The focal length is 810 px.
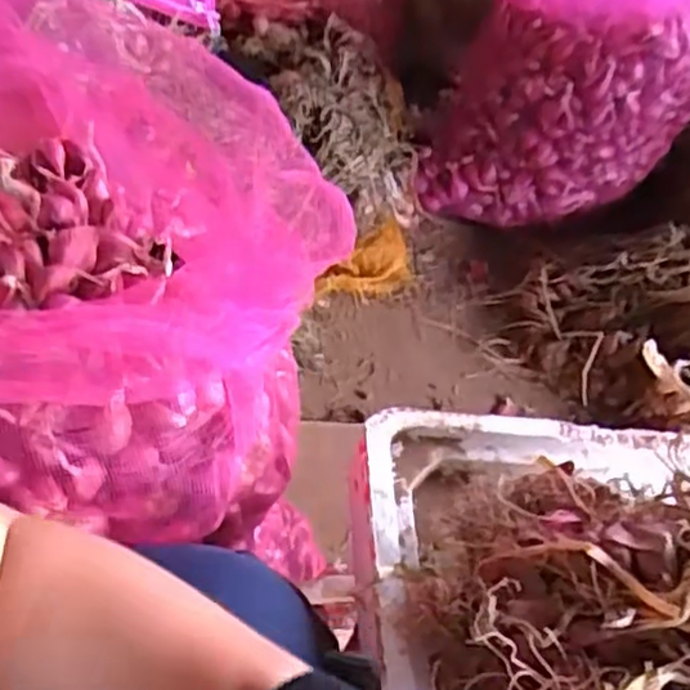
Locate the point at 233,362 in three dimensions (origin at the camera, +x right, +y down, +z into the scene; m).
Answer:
(-0.054, 0.009, 0.391)

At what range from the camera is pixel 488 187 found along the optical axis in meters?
1.26

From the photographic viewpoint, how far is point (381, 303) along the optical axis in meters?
1.19

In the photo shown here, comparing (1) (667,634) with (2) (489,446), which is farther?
(2) (489,446)

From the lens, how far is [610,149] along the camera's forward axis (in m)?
1.19

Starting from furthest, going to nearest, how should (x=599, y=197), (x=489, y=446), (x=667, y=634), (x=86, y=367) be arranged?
1. (x=599, y=197)
2. (x=489, y=446)
3. (x=86, y=367)
4. (x=667, y=634)

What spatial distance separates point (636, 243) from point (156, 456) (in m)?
0.90

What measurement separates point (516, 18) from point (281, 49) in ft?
1.21

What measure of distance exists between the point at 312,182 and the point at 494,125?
2.919 ft

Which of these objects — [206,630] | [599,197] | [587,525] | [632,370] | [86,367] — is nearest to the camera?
[206,630]

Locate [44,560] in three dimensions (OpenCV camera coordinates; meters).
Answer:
(-0.121, 0.087, 0.310)

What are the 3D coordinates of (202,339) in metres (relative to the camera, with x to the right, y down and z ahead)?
(-0.069, -0.002, 0.389)

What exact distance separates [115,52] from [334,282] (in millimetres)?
425

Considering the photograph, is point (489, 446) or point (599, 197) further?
point (599, 197)

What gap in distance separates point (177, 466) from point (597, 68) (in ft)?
2.95

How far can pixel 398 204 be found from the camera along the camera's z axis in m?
1.23

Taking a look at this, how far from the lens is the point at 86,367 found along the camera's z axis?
1.399 ft

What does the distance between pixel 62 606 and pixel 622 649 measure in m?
0.22

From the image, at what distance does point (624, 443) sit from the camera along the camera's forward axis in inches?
19.73

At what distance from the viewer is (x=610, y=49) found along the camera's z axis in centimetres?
111.1

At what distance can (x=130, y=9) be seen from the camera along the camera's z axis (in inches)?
44.78

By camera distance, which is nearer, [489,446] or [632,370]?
[489,446]

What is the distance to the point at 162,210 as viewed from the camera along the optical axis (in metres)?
0.56
